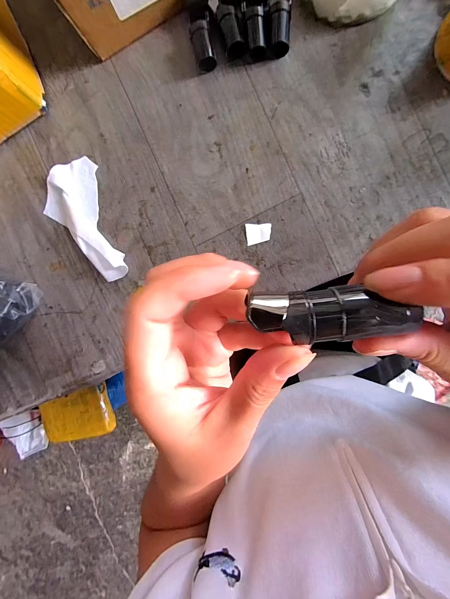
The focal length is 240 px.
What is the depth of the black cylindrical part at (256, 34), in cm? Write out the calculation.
Opposite edges: (253, 5), (256, 57)
Actual span ≈ 5.2 cm
Span in the image = √((256 - 253)² + (57 - 5)²) = 52 px
Depth = focal length · actual span / span in the image = 240 · 5.2 / 52 = 24.0 cm
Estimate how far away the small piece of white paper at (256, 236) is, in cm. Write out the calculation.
Opposite edges: (245, 234), (270, 234)
Actual span ≈ 2.7 cm
Span in the image = 270 - 245 = 25 px
Depth = focal length · actual span / span in the image = 240 · 2.7 / 25 = 25.9 cm
